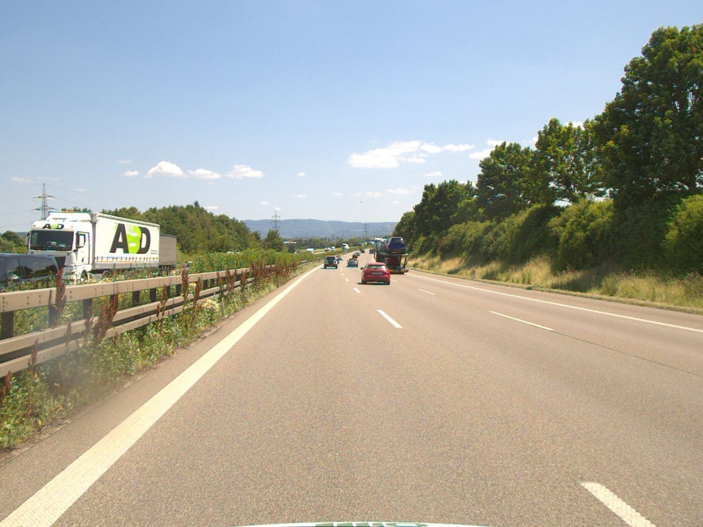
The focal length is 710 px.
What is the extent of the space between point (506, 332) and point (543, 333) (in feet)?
2.77

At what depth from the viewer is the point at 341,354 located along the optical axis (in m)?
12.0

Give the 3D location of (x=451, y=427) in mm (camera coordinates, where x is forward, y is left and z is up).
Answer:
(6672, -934, -1461)

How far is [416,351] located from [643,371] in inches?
145

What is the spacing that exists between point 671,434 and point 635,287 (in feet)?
99.8

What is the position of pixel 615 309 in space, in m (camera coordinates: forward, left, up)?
(25.31, -9.33, -1.55)

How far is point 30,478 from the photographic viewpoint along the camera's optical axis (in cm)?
494

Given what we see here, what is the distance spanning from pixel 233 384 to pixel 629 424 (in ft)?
15.2

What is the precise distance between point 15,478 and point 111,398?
2.93 m

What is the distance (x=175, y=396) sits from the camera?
8.05 metres

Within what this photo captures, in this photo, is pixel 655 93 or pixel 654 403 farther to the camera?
pixel 655 93

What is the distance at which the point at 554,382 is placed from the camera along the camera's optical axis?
955cm

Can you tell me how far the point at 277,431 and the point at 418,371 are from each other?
402 cm

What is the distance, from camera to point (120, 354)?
9.20 m

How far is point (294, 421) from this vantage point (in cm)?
692

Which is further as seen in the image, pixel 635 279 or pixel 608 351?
pixel 635 279

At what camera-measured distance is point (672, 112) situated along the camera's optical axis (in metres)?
41.5

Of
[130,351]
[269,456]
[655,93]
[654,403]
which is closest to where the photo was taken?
[269,456]

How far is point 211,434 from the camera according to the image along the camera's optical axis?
6287 mm

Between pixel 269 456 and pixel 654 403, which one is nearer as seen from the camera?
pixel 269 456

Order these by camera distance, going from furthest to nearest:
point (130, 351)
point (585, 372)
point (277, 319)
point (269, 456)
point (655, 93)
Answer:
1. point (655, 93)
2. point (277, 319)
3. point (585, 372)
4. point (130, 351)
5. point (269, 456)

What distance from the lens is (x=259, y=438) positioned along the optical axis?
20.4 ft

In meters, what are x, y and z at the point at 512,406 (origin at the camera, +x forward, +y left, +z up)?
(7.90, -1.78, -1.51)
